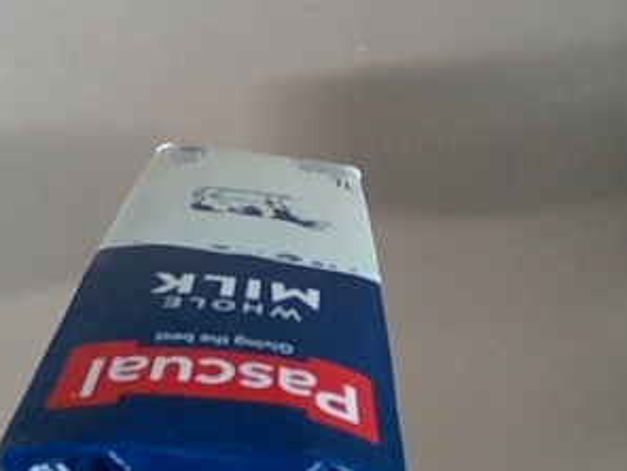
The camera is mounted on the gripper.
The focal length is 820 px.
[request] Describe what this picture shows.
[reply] A blue and white carton of Pascual whole milk appears upside down against a plain brownish-grey background with soft shadows.
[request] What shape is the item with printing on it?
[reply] A rectangular box
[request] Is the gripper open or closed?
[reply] No gripper is visible
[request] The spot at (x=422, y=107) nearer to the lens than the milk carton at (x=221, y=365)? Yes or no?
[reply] No.
